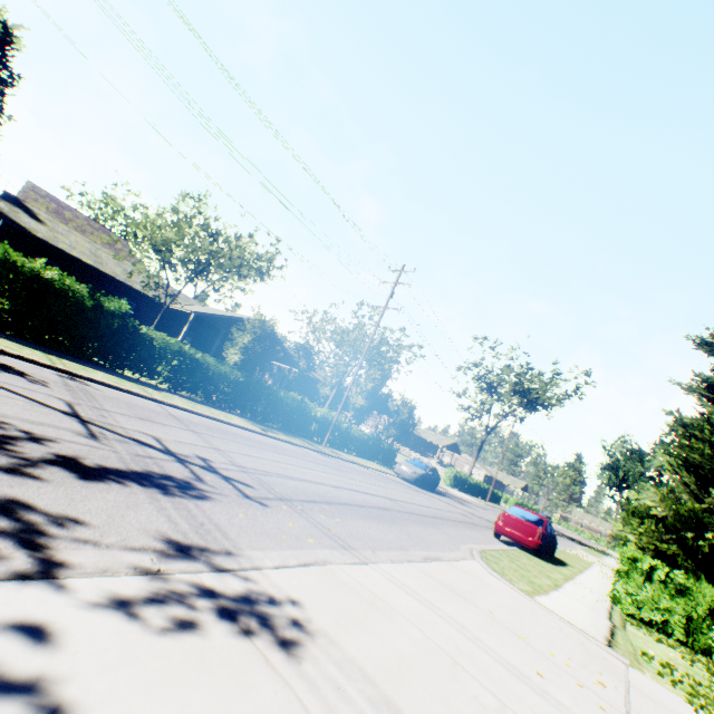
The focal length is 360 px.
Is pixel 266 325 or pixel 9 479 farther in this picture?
pixel 266 325

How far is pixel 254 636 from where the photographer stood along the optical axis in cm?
272

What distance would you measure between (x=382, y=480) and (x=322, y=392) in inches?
877

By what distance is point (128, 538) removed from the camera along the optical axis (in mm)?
3318

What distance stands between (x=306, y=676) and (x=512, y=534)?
14.3 m

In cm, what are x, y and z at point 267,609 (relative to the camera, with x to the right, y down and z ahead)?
(-79, 222, 313)

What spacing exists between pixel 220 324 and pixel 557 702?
1039 inches

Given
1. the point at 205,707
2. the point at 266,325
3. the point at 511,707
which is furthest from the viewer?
the point at 266,325

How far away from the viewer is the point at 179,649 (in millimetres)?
2305

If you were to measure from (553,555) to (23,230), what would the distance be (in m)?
33.0

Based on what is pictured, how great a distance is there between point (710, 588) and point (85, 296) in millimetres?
20958

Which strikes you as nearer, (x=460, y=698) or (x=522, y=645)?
(x=460, y=698)

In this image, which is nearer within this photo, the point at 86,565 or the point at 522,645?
the point at 86,565

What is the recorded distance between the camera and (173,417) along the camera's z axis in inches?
398

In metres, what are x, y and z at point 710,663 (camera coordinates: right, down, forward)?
(9.12, 7.91, 9.22)

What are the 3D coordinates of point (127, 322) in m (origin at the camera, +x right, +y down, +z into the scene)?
(-8.68, -1.29, 13.52)

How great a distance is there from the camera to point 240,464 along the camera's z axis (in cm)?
808

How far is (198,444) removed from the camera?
27.0 ft

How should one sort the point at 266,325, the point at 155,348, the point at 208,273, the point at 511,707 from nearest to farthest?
1. the point at 511,707
2. the point at 155,348
3. the point at 208,273
4. the point at 266,325

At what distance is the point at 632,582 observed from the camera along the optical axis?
34.9 ft

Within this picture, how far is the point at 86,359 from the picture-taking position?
13.2 metres

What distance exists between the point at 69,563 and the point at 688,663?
12.4 m

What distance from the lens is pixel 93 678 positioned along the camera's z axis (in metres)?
1.89
